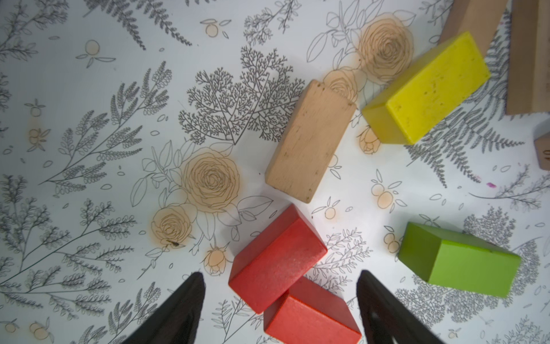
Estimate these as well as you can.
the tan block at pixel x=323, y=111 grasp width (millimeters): 30
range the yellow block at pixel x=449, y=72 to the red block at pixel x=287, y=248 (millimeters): 134
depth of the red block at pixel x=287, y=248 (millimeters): 118
